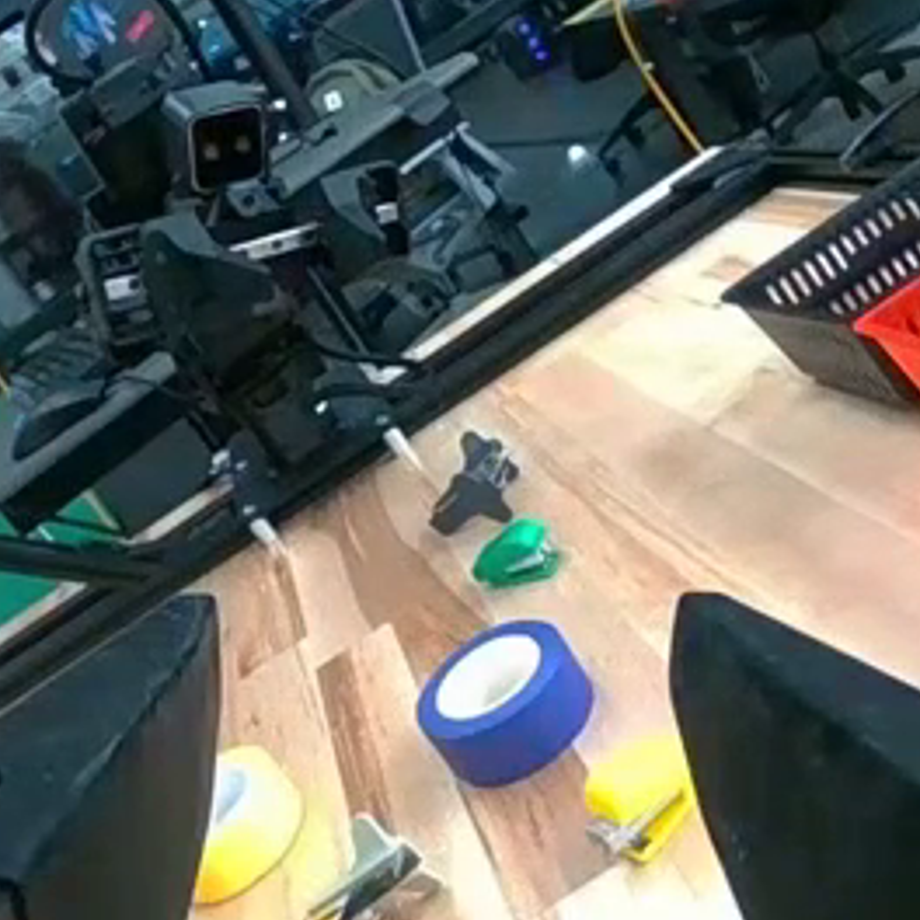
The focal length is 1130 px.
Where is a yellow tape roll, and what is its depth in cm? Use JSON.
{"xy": [252, 792], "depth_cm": 45.5}
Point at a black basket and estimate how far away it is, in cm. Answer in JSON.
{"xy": [904, 228], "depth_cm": 51.6}
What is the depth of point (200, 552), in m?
0.779
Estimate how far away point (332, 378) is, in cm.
81.0
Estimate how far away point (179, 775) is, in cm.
8.8
